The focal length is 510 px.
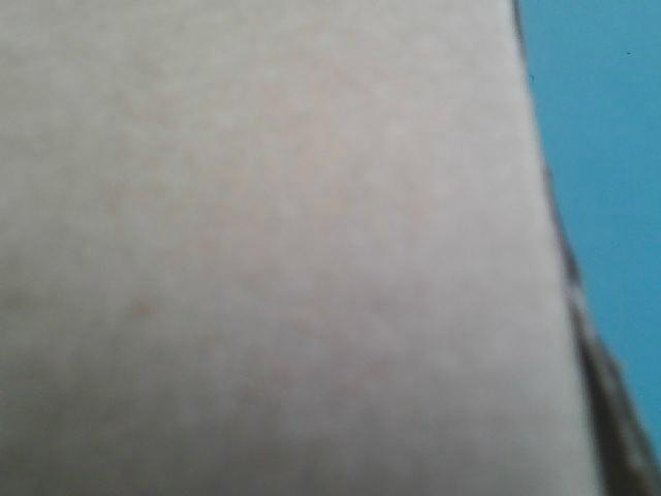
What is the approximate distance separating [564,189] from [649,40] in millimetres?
111

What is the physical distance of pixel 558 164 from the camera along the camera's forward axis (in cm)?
25.6

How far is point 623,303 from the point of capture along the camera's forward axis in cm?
22.3

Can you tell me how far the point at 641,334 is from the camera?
217 mm

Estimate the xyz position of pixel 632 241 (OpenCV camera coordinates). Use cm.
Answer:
(13.8, 0.8, 23.5)

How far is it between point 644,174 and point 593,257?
0.176ft

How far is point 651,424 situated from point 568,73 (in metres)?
0.178

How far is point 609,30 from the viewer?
29.0cm

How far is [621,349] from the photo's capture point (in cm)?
21.5

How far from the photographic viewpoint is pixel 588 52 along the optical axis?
0.933 ft

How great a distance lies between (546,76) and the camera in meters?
0.280

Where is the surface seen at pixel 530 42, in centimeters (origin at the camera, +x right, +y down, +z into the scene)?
(11.4, -10.2, 29.1)

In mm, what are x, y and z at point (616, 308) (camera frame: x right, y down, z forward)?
(124, 36, 222)

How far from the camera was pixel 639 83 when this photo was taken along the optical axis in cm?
27.2

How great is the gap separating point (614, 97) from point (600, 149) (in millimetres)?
34

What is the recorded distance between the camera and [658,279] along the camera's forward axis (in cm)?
22.6
